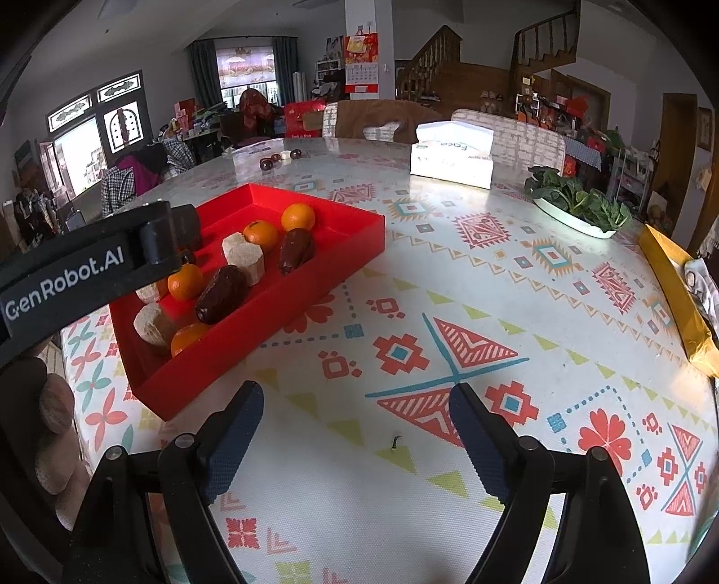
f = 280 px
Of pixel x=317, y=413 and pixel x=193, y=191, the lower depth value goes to pixel x=317, y=413.
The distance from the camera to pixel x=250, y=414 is 92 mm.
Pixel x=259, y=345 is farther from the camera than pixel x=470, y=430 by 95 mm.
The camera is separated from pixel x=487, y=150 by 364 mm.
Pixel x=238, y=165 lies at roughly 599 mm from the camera.
